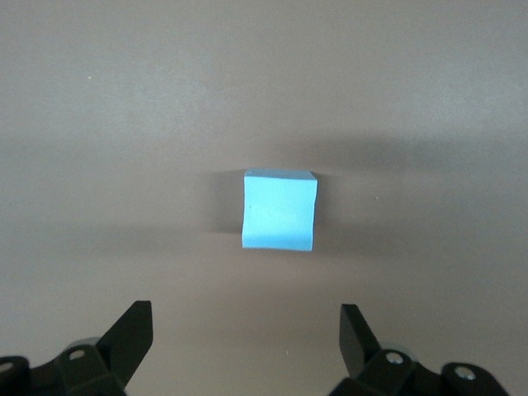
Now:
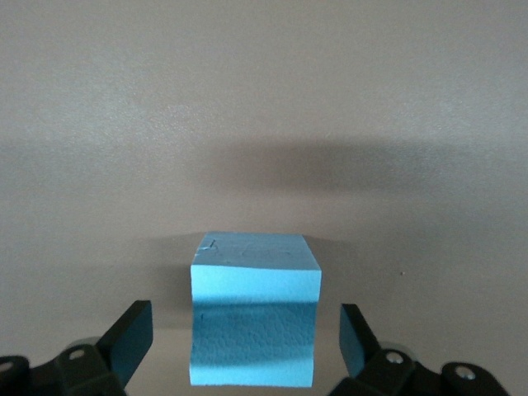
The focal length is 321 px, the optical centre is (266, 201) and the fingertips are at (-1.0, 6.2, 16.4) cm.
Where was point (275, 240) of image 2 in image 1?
[292, 172]
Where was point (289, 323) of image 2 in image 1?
[298, 211]
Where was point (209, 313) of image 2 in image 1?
[253, 205]
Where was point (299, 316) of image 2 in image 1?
[304, 207]
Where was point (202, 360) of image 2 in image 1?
[249, 231]
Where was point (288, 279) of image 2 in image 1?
[298, 185]
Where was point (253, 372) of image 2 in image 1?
[277, 239]
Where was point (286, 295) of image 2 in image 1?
[297, 195]
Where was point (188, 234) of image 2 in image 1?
[237, 170]
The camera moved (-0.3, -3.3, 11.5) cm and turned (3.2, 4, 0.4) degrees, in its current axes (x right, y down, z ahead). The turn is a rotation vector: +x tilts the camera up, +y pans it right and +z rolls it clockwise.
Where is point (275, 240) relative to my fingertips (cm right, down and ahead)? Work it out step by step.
In image 1: (292, 172)
Lens distortion: small
Corrected for the turn = (292, 172) rotated by (-3.2, -4, -0.4) degrees = (269, 190)
Shift in y = 190 - 240 = -50 px
Pixels from centre = 190 - 201 = -11 px
Depth = (focal length × move down - pixels from centre × move ahead) / shift = (321 × (-3.3) - (-11) × 11.5) / (-50) = (-1059.3 - (-126.5)) / (-50) = -932.8 / (-50) = 18.7 cm
Right of the camera = (x - centre x) × depth / focal length = (275 - 266) × 18.7 / 321 = 0.5 cm
Down from the camera = (y - centre y) × depth / focal length = (240 - 201) × 18.7 / 321 = 2.3 cm
Offset = (right, down, depth) - fingertips = (0.5, 2.3, 18.7) - (-1.0, 6.2, 16.4) = (1.5, -3.9, 2.3) cm
Between the fingers? no
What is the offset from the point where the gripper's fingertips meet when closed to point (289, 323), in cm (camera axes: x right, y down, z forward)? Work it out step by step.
In image 1: (298, 211)
Lens distortion: small
Corrected for the turn = (298, 211) rotated by (-3.2, -4, -0.4) degrees = (276, 229)
Shift in y = 229 - 323 = -94 px
Pixels from centre = 229 - 201 = 28 px
Depth = (focal length × move down - pixels from centre × move ahead) / shift = (321 × (-3.3) - 28 × 11.5) / (-94) = (-1059.3 - 322) / (-94) = -1381.3 / (-94) = 14.7 cm
Right of the camera = (x - centre x) × depth / focal length = (289 - 266) × 14.7 / 321 = 1.1 cm
Down from the camera = (y - centre y) × depth / focal length = (323 - 201) × 14.7 / 321 = 5.6 cm
Offset = (right, down, depth) - fingertips = (1.1, 5.6, 14.7) - (-1.0, 6.2, 16.4) = (2.1, -0.6, -1.7) cm
Between the fingers? maybe
